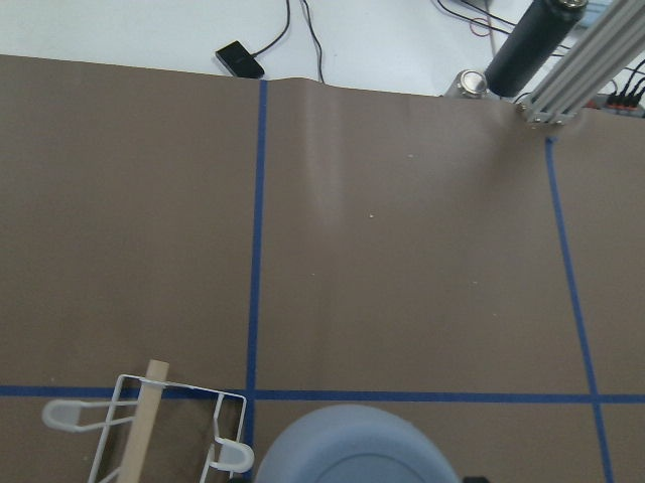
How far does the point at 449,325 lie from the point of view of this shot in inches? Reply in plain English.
Maybe 21.8 in.
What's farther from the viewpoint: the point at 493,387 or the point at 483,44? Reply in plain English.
It would be the point at 483,44.
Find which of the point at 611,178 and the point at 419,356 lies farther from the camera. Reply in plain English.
That's the point at 611,178.
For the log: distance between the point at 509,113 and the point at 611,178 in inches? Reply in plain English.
I get 6.6 in.
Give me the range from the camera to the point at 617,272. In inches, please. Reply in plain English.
Roughly 23.8 in.
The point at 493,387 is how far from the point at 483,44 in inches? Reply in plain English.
approx 23.9 in
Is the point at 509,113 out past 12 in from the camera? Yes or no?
Yes.
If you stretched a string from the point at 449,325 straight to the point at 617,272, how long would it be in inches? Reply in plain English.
Looks like 9.6 in.
